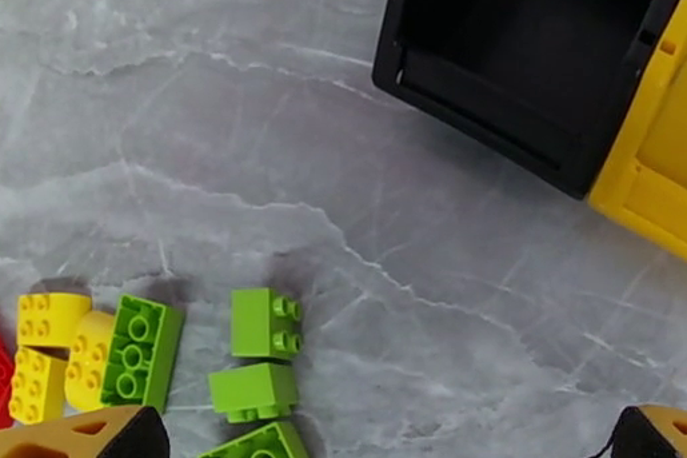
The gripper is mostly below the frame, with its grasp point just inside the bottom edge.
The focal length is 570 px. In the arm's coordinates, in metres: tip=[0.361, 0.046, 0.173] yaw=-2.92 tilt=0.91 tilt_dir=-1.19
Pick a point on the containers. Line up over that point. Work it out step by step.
Containers: pixel (654, 195)
Spot straight below the gripper: (462, 417)
Gap right in the picture ≈ 0.089 m
Gap up in the picture ≈ 0.084 m
Picture right, in the arm's axes = (cos(yaw), sin(yaw)) = (cos(-2.92), sin(-2.92)) = (-0.976, -0.220)
Picture up, in the arm's axes = (-sin(yaw), cos(yaw)) = (0.220, -0.976)
Move = gap right * picture right + gap up * picture up = 0.089 * (-0.976, -0.220) + 0.084 * (0.220, -0.976) = (-0.068, -0.102) m
New position = tip + move = (0.361, 0.046) + (-0.068, -0.102) = (0.293, -0.056) m
Distance to move = sqrt((-0.068)^2 + (-0.102)^2) = 0.123 m
Lined up to begin with (within 0.02 m)? 0.123 >= 0.02, so no
